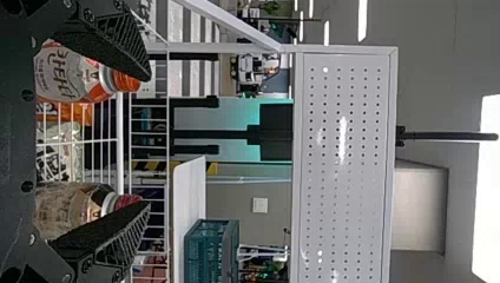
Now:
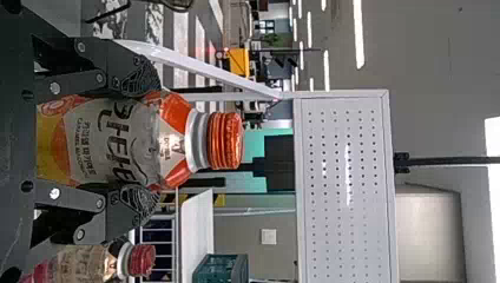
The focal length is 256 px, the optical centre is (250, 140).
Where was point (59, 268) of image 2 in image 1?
[37, 214]
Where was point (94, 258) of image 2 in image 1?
[76, 206]
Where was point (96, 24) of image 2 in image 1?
out of view
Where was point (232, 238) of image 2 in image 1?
[224, 206]
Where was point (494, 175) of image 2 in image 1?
[485, 152]
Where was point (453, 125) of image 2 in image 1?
[450, 102]
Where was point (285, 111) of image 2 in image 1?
[282, 83]
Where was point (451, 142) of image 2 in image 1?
[446, 119]
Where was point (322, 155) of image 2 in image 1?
[323, 114]
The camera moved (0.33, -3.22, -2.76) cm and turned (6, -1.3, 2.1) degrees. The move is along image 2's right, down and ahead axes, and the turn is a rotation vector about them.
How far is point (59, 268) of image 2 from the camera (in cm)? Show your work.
Match in image 1: (37, 214)
Lens distortion: small
With the camera's turn undone = (37, 214) rotated by (-6, 1.3, -2.1) degrees = (42, 250)
Shift in y = 250 - 268 = -18 px
Pixels from centre = 250 - 140 = 110 px
Depth = (focal length · move down - pixels from centre · move ahead) / shift = (256 · (-3.22) - 110 · (-2.76)) / (-18) = (-824.32 - (-303.6)) / (-18) = -520.72 / (-18) = 28.9 cm
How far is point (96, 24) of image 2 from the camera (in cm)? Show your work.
Match in image 1: out of view, so can't triangulate
Depth by eye ≈ 179.0 cm
